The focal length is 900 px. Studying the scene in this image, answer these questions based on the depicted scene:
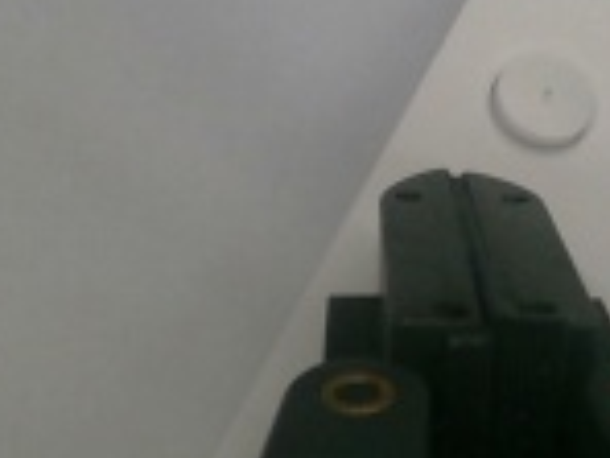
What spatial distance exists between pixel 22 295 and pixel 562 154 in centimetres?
8.5

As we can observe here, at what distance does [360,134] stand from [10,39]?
6.4cm

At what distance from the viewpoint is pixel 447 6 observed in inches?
6.69

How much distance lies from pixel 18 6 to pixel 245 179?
0.05m

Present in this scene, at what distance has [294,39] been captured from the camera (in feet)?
0.54

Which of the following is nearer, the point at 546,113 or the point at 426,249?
the point at 426,249

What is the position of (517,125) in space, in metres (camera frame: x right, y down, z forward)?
(0.030, -0.015, 0.126)

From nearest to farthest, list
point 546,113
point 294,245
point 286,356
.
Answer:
point 286,356 → point 546,113 → point 294,245

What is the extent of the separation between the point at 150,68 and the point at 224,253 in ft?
0.12

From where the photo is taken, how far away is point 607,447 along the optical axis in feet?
0.21

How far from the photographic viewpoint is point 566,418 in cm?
7.4

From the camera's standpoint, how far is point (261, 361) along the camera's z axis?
14.1cm

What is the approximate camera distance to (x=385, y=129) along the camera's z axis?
0.520 feet

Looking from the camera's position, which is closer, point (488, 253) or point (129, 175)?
point (488, 253)

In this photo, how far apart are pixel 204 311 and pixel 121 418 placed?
0.02 meters

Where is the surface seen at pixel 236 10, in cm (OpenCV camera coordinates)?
(-1.2, -4.1, 16.6)

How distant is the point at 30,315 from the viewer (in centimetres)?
14.1

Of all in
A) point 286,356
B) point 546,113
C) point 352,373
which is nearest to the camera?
point 352,373

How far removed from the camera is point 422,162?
118mm

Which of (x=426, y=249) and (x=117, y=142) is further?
(x=117, y=142)

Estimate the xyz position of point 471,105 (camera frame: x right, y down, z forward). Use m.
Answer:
(0.024, -0.018, 0.128)

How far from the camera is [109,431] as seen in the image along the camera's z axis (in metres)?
0.14
